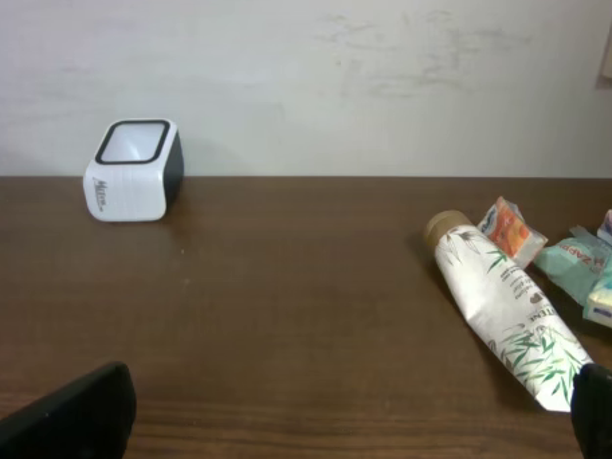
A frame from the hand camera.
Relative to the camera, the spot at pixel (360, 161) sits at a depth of 24.4 inches.
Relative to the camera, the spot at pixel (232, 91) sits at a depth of 23.1 inches.
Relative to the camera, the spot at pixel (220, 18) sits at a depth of 21.3 inches.
